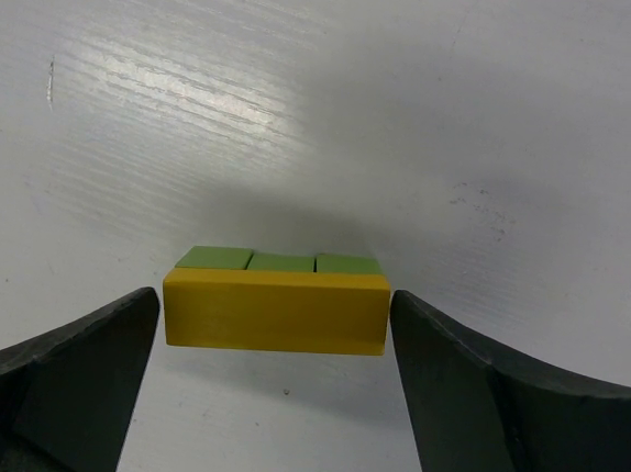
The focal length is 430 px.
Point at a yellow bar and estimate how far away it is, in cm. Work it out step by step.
Location: (221, 308)
Edge pixels: (164, 306), (387, 315)
Size in pixels = √((387 − 164)² + (315 − 306)²) = 223 px
Actual size ≈ 7.5 cm
Depth = focal length × actual size / size in pixels = 430 × 7.5 / 223 = 14.5 cm
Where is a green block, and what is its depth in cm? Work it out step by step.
Location: (202, 256)
Edge pixels: (184, 256), (250, 259)
Size in pixels = √((250 − 184)² + (259 − 256)²) = 66 px
Actual size ≈ 2.5 cm
Depth = focal length × actual size / size in pixels = 430 × 2.5 / 66 = 16.3 cm
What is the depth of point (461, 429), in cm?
9.1
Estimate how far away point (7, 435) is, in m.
0.073
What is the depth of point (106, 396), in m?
0.111
